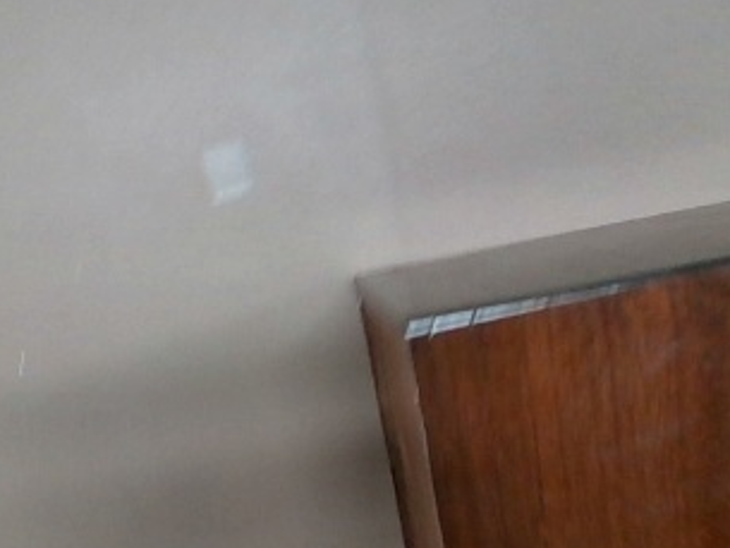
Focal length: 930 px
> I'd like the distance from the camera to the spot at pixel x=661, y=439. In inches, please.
approximately 13.8in
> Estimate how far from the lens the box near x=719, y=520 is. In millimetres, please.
approximately 354mm
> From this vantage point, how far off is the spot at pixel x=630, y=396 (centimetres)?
approximately 34.7cm
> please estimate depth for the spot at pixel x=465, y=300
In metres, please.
approximately 0.360m
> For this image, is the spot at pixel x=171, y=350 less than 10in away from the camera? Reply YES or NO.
NO
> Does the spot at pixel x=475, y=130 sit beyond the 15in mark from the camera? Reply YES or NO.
YES
